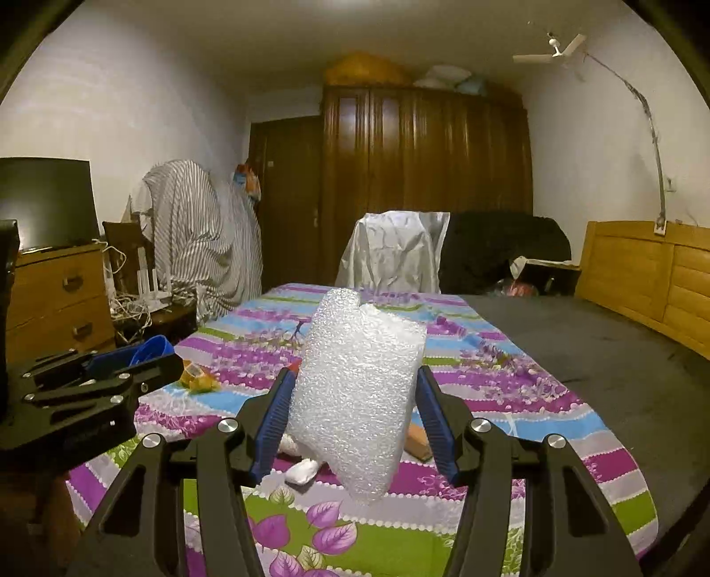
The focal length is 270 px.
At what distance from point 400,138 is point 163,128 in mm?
1852

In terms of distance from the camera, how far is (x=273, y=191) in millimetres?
2583

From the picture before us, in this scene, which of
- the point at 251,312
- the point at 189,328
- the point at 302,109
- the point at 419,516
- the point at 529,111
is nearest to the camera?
the point at 419,516

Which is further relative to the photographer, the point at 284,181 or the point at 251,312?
the point at 284,181

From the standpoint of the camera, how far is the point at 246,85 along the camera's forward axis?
1.979 metres

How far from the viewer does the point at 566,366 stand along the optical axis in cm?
54.3

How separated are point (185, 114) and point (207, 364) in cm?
212.3

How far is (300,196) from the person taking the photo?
101.70 inches

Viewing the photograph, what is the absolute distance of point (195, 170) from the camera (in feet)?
4.361

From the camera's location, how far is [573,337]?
0.734 meters

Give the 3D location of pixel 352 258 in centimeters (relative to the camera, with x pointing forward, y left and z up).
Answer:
(171.0, 2.1, 29.3)

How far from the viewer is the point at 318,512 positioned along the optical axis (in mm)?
220

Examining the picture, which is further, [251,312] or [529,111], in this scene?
[529,111]

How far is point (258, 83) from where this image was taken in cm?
198.3

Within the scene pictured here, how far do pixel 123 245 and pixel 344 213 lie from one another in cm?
163.5

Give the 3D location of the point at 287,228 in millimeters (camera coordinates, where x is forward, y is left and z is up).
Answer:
(2657, 692, 772)

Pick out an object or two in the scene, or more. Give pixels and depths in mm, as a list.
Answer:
- striped bed [510, 391]: 469 mm
- white bubble-wrap sheet [357, 391]: 114 mm

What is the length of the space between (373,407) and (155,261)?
1.669m
